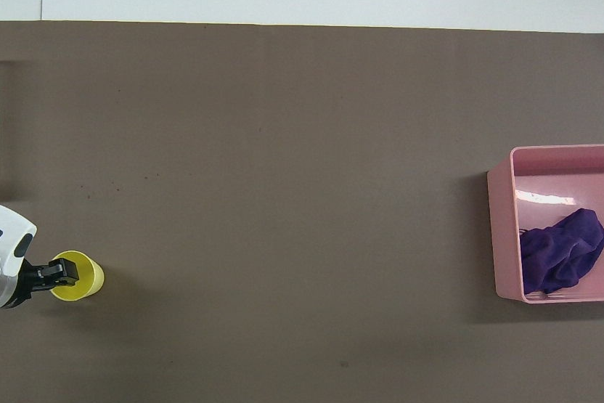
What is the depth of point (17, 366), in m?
0.82
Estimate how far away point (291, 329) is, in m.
0.84
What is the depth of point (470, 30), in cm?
88.6
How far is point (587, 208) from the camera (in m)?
0.83
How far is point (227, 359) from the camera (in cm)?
83.8
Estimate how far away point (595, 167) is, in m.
0.85
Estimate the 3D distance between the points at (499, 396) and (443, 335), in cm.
13.8
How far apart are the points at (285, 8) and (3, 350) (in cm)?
77.1
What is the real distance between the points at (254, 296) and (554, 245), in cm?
49.0
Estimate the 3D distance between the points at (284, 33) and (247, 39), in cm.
6.6
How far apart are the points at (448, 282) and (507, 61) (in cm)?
41.0
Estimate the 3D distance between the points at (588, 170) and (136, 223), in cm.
79.0
